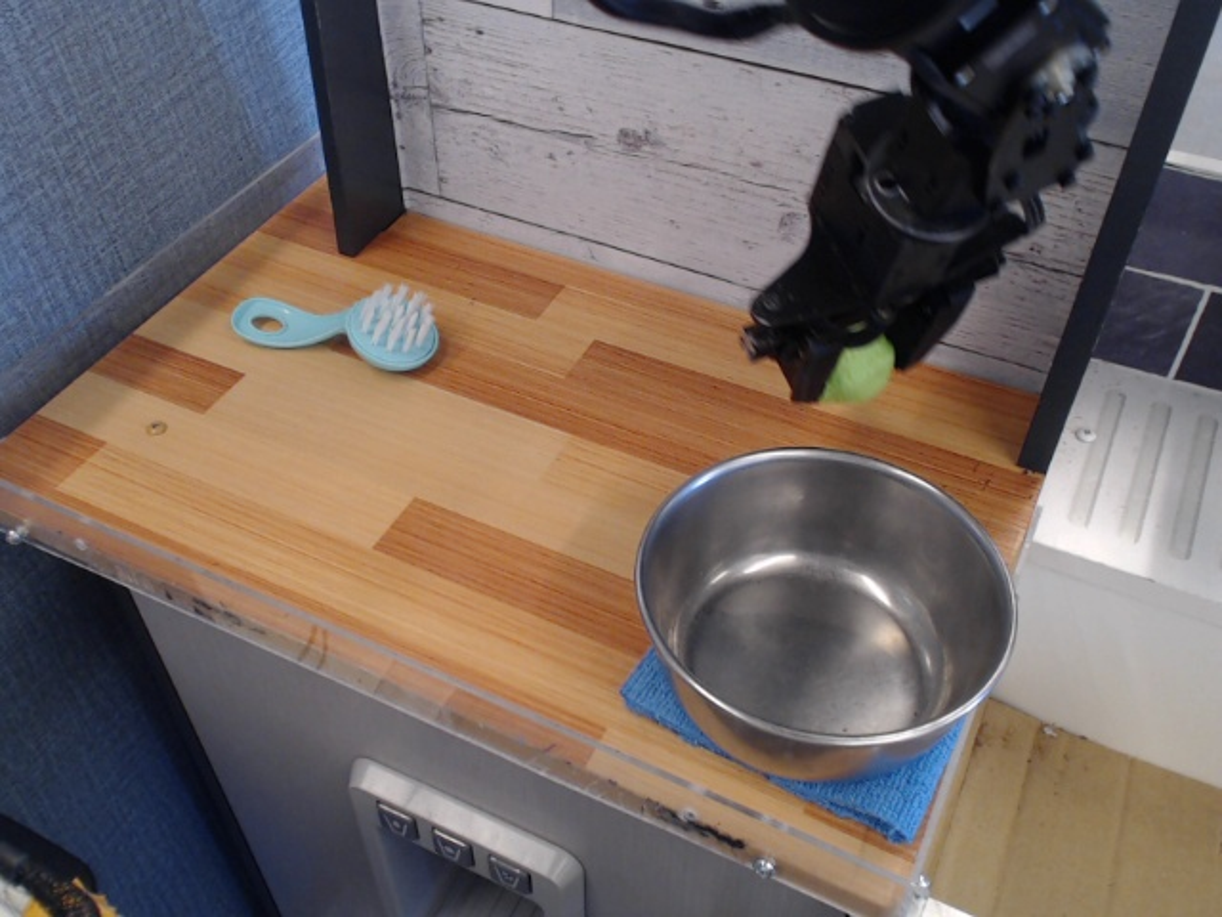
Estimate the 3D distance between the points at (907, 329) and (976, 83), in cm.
17.5
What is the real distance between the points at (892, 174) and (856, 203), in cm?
2.2
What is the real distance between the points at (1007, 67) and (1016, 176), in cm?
5.5
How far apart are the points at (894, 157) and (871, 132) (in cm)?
1.9
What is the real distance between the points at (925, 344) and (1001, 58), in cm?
17.9
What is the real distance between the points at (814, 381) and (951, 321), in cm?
5.5
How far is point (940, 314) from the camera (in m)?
0.41
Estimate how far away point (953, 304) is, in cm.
40.9
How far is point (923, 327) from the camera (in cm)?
42.8
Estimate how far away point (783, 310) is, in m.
0.38
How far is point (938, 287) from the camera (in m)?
0.41
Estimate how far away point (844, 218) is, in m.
0.38
